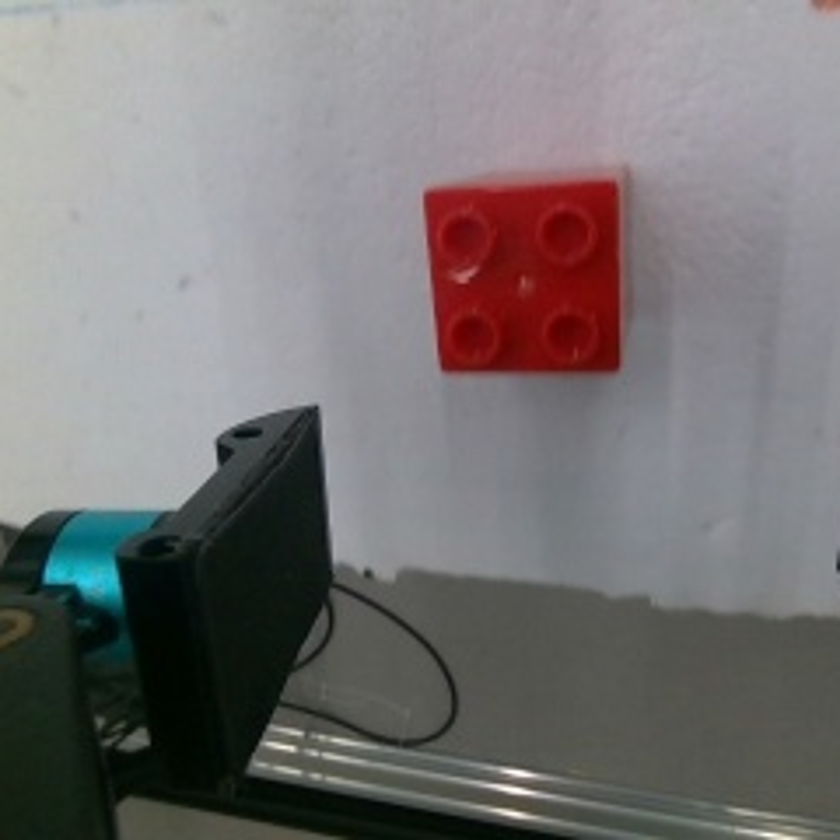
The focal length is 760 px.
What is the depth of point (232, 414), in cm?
18.7
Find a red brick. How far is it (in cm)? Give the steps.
Pixel: (526, 274)
Edge pixels: (432, 274), (621, 274)
Size in pixels = 621 - 432 = 189 px
Physical size ≈ 3.1 cm
Depth = focal length * physical size / size in pixels = 760 * 3.1 / 189 = 12.5 cm
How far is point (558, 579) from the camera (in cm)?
18.6
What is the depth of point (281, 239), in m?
0.168
